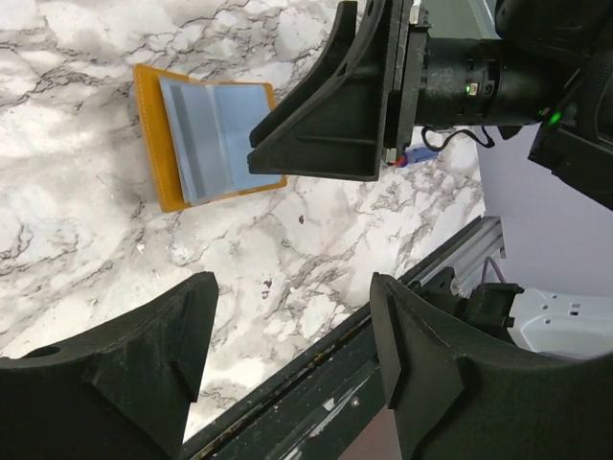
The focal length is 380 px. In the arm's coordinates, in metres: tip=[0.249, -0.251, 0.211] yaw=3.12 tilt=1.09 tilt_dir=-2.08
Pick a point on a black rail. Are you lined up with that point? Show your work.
Black rail: pixel (316, 383)
Going straight down, the gripper lands at: (132, 262)
Error right in the image ≈ 0.207 m
Error up in the image ≈ -0.149 m
Image right, in the arm's axes = (cos(yaw), sin(yaw)) = (cos(3.12), sin(3.12)) = (-1.000, 0.022)
Image up, in the arm's axes = (-sin(yaw), cos(yaw)) = (-0.022, -1.000)
Move = error right · image right + error up · image up = 0.207 · (-1.000, 0.022) + (-0.149) · (-0.022, -1.000) = (-0.204, 0.154) m
New position = tip + move = (0.249, -0.251) + (-0.204, 0.154) = (0.045, -0.097) m
Distance to move = √((-0.204)² + 0.154²) = 0.256 m
Lined up (within 0.02 m)? 0.256 ≥ 0.02, so no
